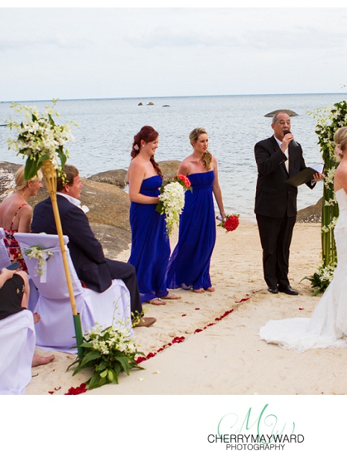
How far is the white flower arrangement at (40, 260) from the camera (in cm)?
501.6
